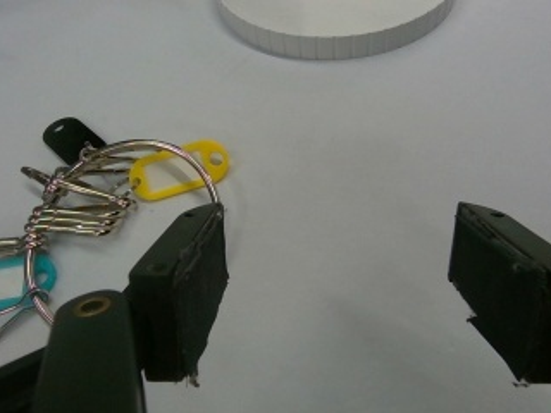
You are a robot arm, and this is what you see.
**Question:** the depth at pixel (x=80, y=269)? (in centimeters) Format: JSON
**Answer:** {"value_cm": 17.4}

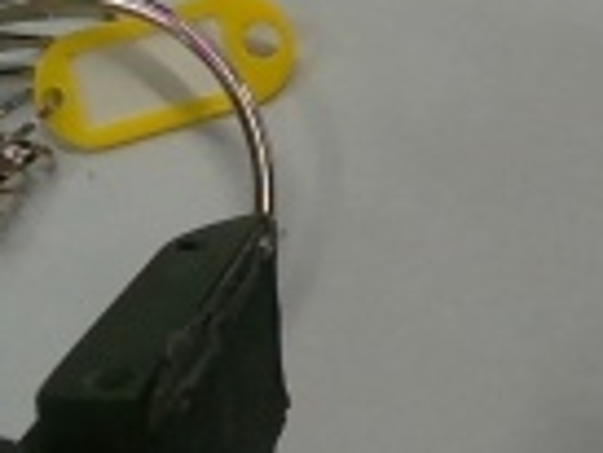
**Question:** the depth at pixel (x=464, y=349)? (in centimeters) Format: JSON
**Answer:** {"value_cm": 15.1}

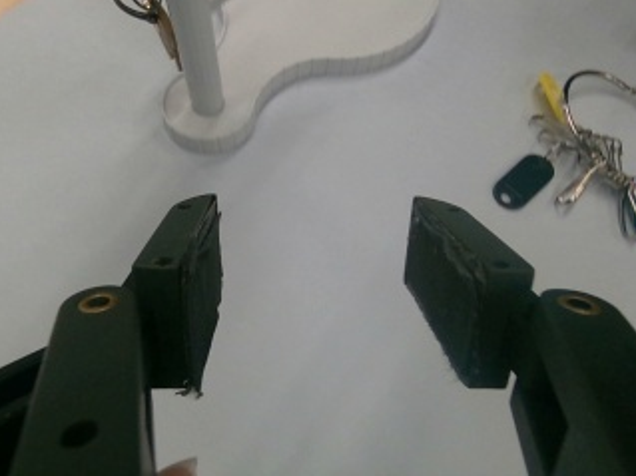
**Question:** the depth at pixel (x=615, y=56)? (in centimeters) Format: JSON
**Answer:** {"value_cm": 33.2}

